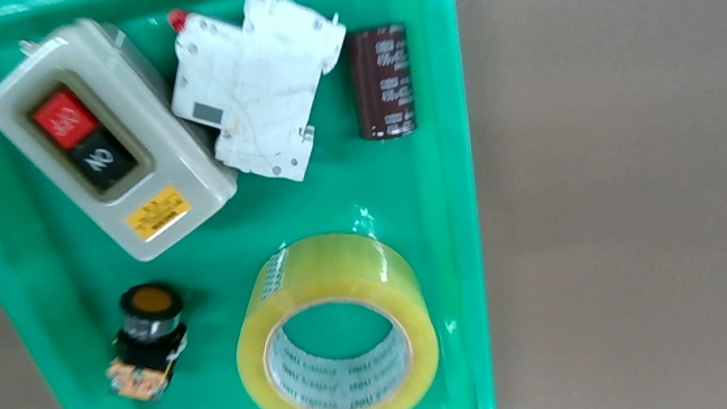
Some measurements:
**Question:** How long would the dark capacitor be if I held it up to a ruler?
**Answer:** 4.9 centimeters

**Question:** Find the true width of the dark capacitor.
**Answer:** 2.6 centimeters

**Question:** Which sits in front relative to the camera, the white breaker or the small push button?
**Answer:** The white breaker

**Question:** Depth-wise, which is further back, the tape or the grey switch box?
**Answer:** The tape

